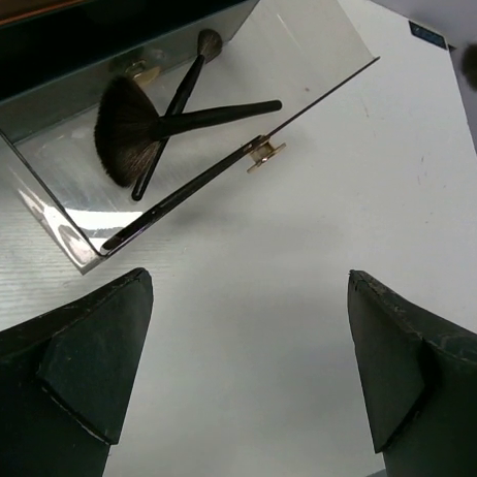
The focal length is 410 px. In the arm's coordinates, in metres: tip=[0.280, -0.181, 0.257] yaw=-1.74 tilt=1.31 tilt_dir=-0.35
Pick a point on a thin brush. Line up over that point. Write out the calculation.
Thin brush: at (187, 81)
Where the gripper would land: (100, 339)
Offset right in the picture ~ 0.018 m
Offset up in the picture ~ 0.200 m
Picture right, in the arm's axes = (cos(yaw), sin(yaw)) = (cos(-1.74), sin(-1.74)) = (-0.168, -0.986)
Picture up, in the arm's axes = (-sin(yaw), cos(yaw)) = (0.986, -0.168)
Move = offset right * picture right + offset up * picture up = 0.018 * (-0.168, -0.986) + 0.200 * (0.986, -0.168) = (0.194, -0.051) m
New position = tip + move = (0.280, -0.181) + (0.194, -0.051) = (0.474, -0.232) m
Distance to move = sqrt(0.194**2 + (-0.051)**2) = 0.201 m
Already lined up (within 0.02 m)? 0.201 >= 0.02, so no
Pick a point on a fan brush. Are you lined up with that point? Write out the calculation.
Fan brush: at (126, 136)
Where the gripper would land: (100, 339)
Offset right in the picture ~ -0.025 m (measured in the arm's xy plane; from this camera angle, the point appears right of the landing spot)
Offset up in the picture ~ 0.125 m
Picture right, in the arm's axes = (cos(yaw), sin(yaw)) = (cos(-1.74), sin(-1.74)) = (-0.168, -0.986)
Picture up, in the arm's axes = (-sin(yaw), cos(yaw)) = (0.986, -0.168)
Move = offset right * picture right + offset up * picture up = -0.025 * (-0.168, -0.986) + 0.125 * (0.986, -0.168) = (0.127, 0.004) m
New position = tip + move = (0.280, -0.181) + (0.127, 0.004) = (0.407, -0.177) m
Distance to move = sqrt(0.127**2 + 0.004**2) = 0.127 m
Lined up (within 0.02 m)? 0.127 >= 0.02, so no
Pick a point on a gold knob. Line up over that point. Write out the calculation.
Gold knob: at (263, 155)
Where the gripper would land: (100, 339)
Offset right in the picture ~ 0.079 m
Offset up in the picture ~ 0.137 m
Picture right, in the arm's axes = (cos(yaw), sin(yaw)) = (cos(-1.74), sin(-1.74)) = (-0.168, -0.986)
Picture up, in the arm's axes = (-sin(yaw), cos(yaw)) = (0.986, -0.168)
Move = offset right * picture right + offset up * picture up = 0.079 * (-0.168, -0.986) + 0.137 * (0.986, -0.168) = (0.122, -0.101) m
New position = tip + move = (0.280, -0.181) + (0.122, -0.101) = (0.402, -0.282) m
Distance to move = sqrt(0.122**2 + (-0.101)**2) = 0.158 m
Already lined up (within 0.02 m)? 0.158 >= 0.02, so no
